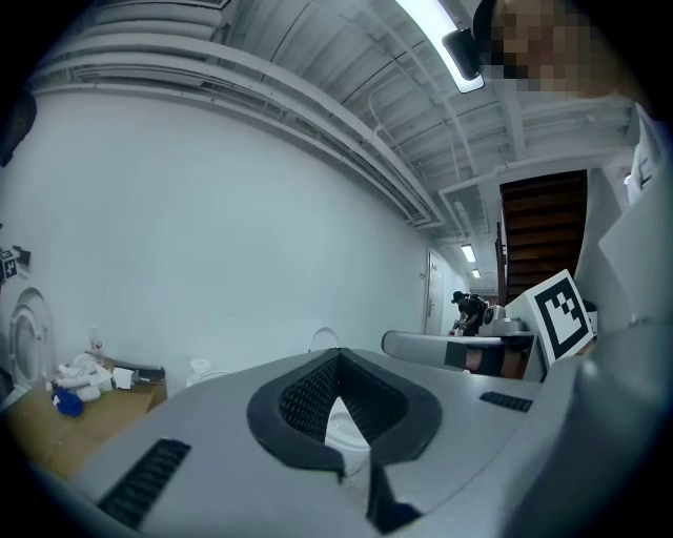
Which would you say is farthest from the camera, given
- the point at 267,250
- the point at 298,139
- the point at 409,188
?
the point at 409,188

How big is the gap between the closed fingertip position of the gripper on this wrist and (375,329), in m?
1.76

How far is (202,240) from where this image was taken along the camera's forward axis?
79.6 cm

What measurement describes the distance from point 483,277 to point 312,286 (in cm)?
506.8

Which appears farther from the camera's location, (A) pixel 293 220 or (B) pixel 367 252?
(B) pixel 367 252

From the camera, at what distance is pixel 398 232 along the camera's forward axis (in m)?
2.19

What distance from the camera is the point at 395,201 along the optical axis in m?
1.95

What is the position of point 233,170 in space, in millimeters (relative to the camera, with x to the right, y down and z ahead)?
(-740, -718, 919)

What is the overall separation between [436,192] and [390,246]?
1110 mm

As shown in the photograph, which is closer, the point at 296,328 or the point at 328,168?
the point at 296,328

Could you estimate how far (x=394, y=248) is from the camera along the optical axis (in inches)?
82.17

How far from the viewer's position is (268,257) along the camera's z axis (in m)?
1.06

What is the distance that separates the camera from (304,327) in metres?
1.18

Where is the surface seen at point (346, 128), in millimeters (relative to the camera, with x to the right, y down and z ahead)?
(95, -1375, 1240)

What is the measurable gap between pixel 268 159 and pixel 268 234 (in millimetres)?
660

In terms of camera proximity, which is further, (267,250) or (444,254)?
(444,254)

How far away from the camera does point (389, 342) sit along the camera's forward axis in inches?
5.88

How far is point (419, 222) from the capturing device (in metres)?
2.35

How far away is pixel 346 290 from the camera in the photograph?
1475 mm

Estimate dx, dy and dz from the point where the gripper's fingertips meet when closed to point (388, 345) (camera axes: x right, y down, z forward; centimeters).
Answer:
(4.4, 2.3, 3.8)

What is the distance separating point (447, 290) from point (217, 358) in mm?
4218

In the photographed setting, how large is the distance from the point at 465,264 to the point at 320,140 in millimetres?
4593

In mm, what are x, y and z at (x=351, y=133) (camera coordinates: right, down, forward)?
(148, -1335, 1272)

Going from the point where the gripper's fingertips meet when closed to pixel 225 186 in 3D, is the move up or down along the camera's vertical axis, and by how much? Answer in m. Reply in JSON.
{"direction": "up", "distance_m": 0.628}

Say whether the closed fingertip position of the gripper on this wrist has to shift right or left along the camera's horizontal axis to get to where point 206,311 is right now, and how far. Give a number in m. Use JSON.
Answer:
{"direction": "left", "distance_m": 0.786}

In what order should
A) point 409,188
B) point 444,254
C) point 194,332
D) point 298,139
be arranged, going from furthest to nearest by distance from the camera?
point 444,254 → point 409,188 → point 298,139 → point 194,332

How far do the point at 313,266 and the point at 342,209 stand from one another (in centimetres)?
68.0
